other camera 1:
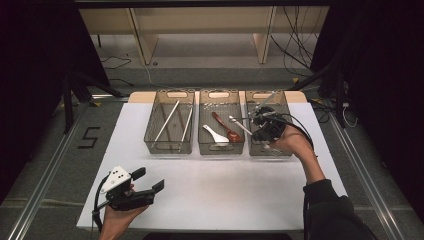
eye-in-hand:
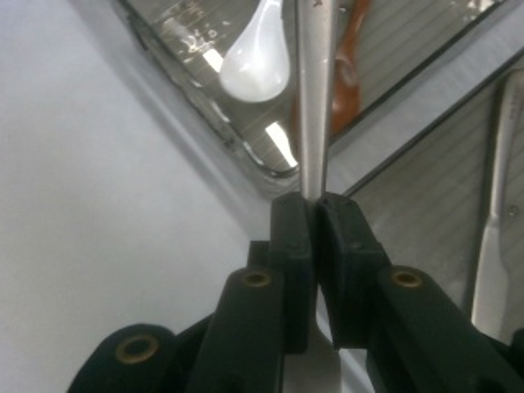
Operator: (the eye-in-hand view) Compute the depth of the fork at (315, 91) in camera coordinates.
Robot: The z-distance from the camera to the fork at (315, 91) is 8.1 centimeters.
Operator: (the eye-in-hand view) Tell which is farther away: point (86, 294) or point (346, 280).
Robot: Given point (86, 294) and point (346, 280), the farther one from the lens is point (86, 294).
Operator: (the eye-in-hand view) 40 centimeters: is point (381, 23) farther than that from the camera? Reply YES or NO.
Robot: NO
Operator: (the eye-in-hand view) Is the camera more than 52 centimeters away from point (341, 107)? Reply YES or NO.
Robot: NO
